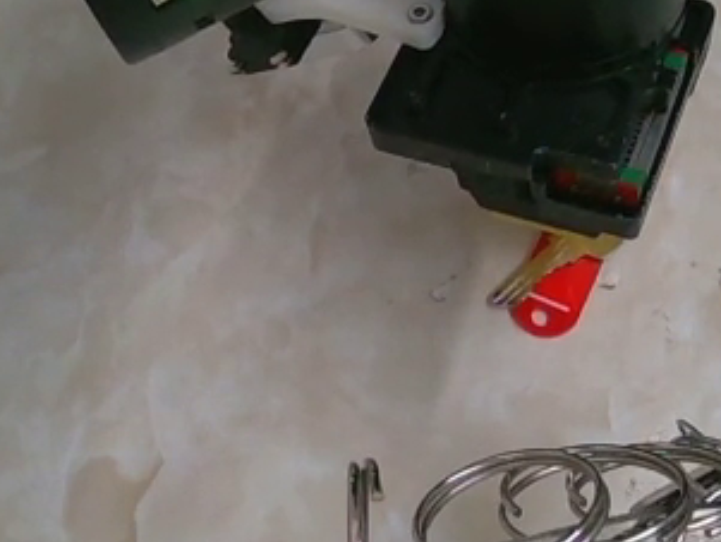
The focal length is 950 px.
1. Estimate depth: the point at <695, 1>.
I'd say 9.3 inches.
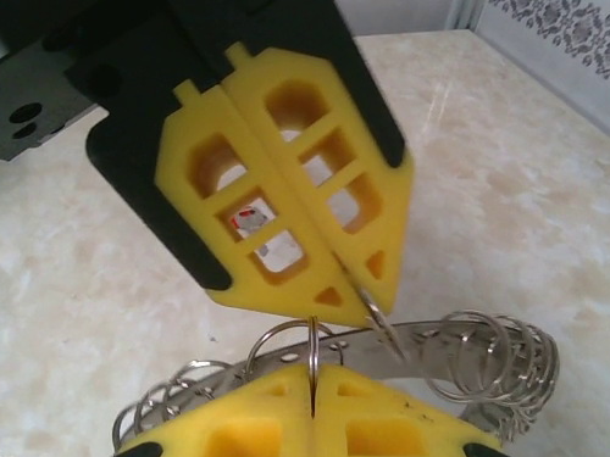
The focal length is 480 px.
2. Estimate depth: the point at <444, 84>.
I'd say 25.0 inches.
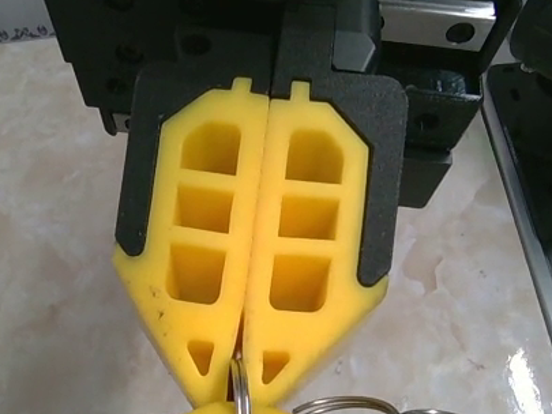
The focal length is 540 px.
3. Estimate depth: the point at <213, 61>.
I'd say 4.3 inches.
